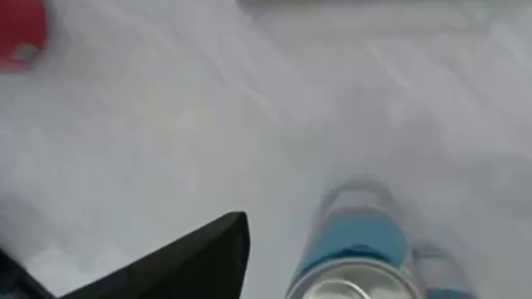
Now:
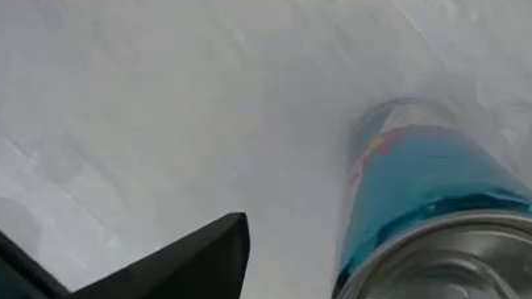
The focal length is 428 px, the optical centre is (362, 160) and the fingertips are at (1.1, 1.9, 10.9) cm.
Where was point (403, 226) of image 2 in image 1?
[314, 267]
